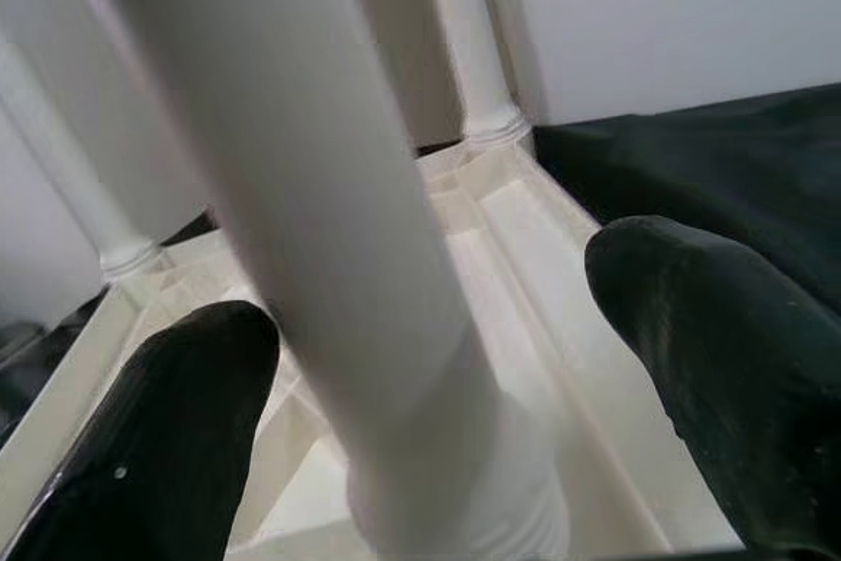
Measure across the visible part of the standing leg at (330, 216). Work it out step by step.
Real span ≈ 2.9 cm
Edge pixels: (240, 263), (418, 172)
Apparent span = √((418 - 240)² + (263 - 172)²) = 200 px
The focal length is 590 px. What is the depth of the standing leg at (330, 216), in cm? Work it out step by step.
Depth = focal length · real span / apparent span = 590 · 2.9 / 200 = 8.6 cm
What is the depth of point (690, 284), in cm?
7.5
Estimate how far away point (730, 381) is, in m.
0.07
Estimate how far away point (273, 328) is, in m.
0.10
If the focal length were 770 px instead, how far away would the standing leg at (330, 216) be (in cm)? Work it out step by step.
Depth = focal length · real span / apparent span = 770 · 2.9 / 200 = 11.2 cm
